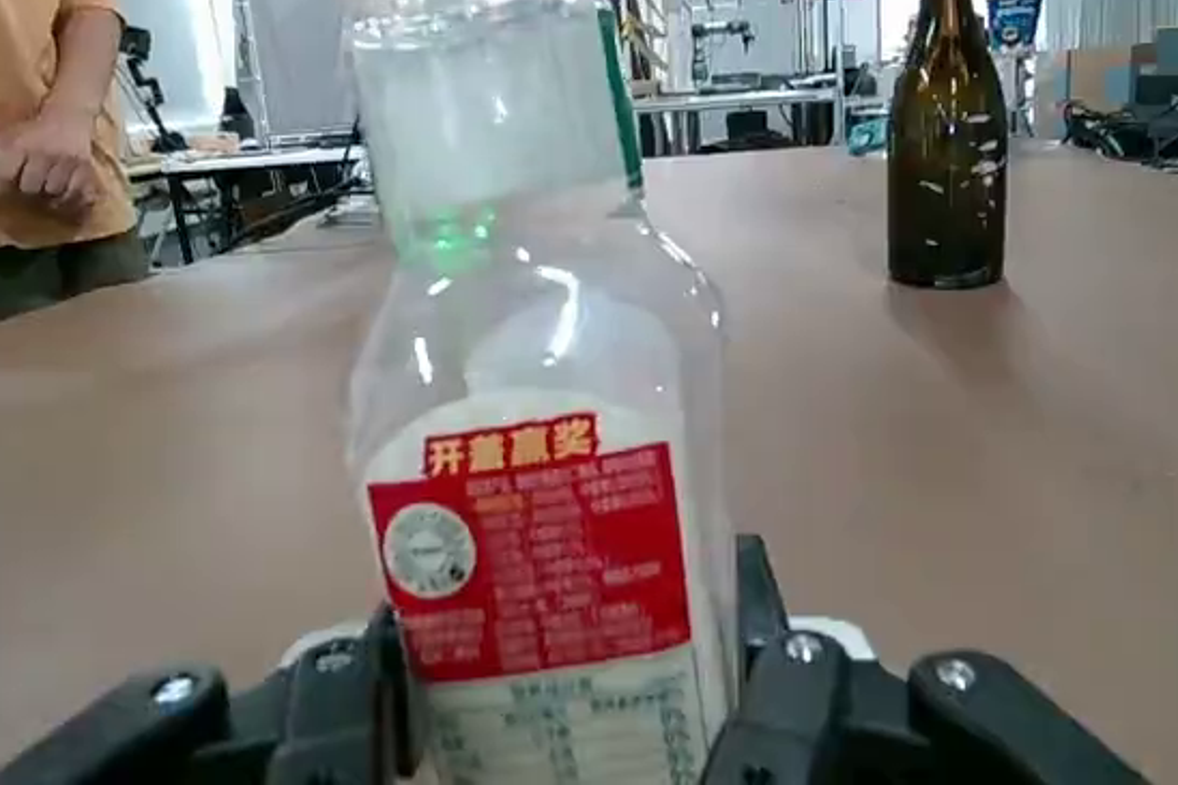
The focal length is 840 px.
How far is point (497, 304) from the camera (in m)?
0.113
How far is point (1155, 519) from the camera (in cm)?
29.8
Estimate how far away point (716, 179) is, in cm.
136.2
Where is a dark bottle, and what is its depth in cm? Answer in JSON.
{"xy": [949, 117], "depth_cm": 59.4}
